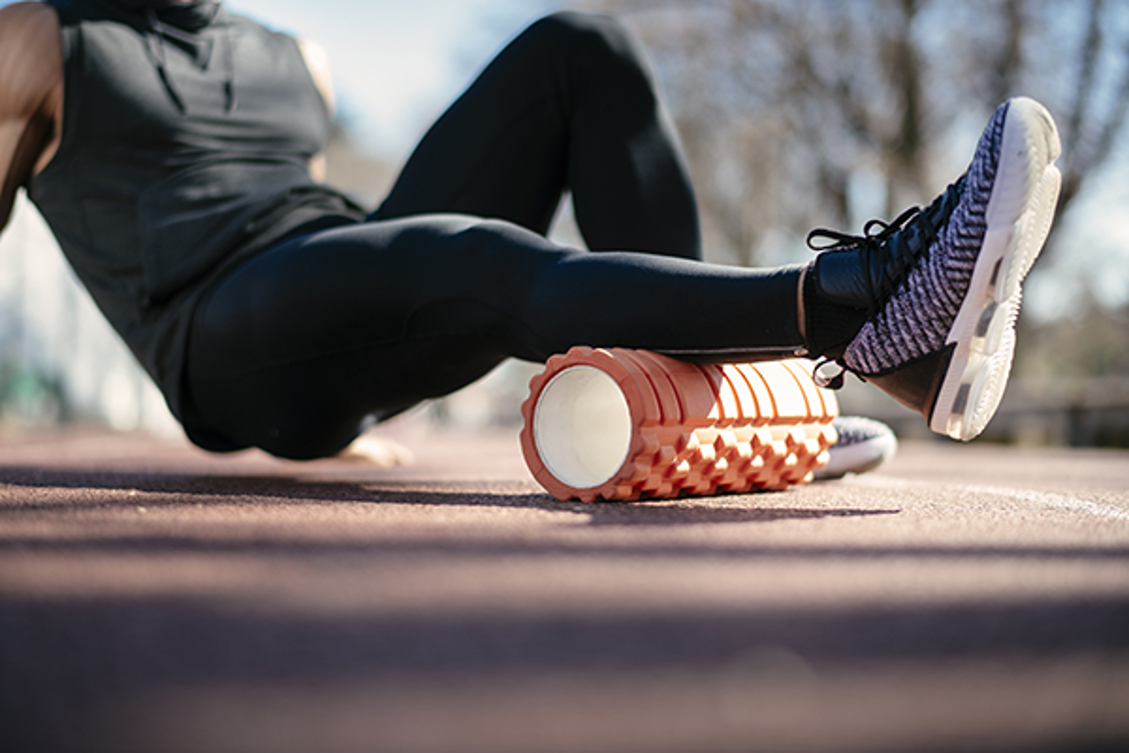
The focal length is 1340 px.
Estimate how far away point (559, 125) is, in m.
1.57
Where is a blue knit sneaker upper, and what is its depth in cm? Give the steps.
Location: (934, 275)
Edge pixels: (875, 373), (1007, 104)
Size in pixels = sqrt((1007 - 875)^2 + (373 - 104)^2) = 300 px
True size: about 24.2 cm
Depth = focal length * true size / size in pixels = 1340 * 24.2 / 300 = 108.1 cm
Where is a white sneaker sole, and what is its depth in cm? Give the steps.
Location: (1001, 272)
Edge pixels: (956, 437), (1039, 106)
Size in pixels = sqrt((1039 - 956)^2 + (437 - 106)^2) = 341 px
True size: about 27.3 cm
Depth = focal length * true size / size in pixels = 1340 * 27.3 / 341 = 107.3 cm
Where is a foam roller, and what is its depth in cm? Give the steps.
Location: (672, 426)
Edge pixels: (522, 430), (830, 426)
Size in pixels = sqrt((830 - 522)^2 + (430 - 426)^2) = 308 px
True size: about 29.5 cm
Depth = focal length * true size / size in pixels = 1340 * 29.5 / 308 = 128.3 cm
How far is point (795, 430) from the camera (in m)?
1.37
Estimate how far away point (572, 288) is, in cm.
118.4
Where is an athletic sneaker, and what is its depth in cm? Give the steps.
Location: (943, 279)
Edge pixels: (879, 384), (1045, 110)
Size in pixels = sqrt((1045 - 879)^2 + (384 - 110)^2) = 320 px
True size: about 26.2 cm
Depth = focal length * true size / size in pixels = 1340 * 26.2 / 320 = 109.7 cm
